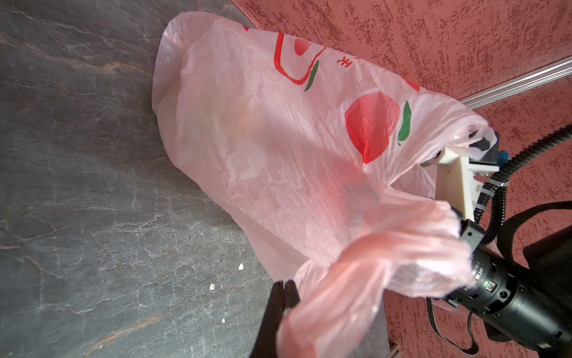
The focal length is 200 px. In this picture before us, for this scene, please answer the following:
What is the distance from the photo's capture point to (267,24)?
1.585ft

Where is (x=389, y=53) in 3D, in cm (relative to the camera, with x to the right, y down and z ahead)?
(28.7, -31.4, 54.6)

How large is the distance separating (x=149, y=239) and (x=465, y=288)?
31.1 cm

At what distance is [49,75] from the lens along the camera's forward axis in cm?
18.8

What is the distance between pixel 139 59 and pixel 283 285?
1.002 feet

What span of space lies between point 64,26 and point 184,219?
0.730 feet

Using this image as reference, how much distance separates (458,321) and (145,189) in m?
0.867

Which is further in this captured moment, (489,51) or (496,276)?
(489,51)

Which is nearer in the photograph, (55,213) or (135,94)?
(55,213)

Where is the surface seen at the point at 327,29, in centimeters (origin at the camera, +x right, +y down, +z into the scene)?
(10.7, -33.7, 48.9)

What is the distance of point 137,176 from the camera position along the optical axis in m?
0.224

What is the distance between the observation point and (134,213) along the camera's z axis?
0.703 feet

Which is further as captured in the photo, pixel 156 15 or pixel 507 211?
pixel 507 211

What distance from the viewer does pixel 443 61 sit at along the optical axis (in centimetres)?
56.9

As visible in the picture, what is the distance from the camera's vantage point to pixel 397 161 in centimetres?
16.3

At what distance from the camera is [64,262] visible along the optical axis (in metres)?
0.170

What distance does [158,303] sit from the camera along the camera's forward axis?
212mm

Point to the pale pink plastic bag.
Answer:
(263, 139)
